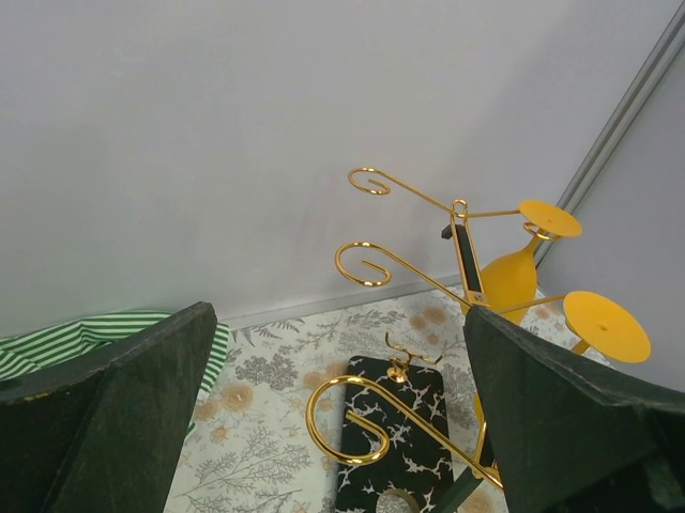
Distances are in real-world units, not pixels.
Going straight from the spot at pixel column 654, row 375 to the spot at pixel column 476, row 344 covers 78.4 centimetres.
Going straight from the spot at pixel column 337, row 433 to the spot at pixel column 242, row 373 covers 15.3 centimetres.
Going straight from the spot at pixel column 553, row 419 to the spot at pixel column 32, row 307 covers 58.7 centimetres.
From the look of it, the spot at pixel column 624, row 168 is 71.5 centimetres from the camera.
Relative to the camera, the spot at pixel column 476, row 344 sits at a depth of 13.8 centimetres.
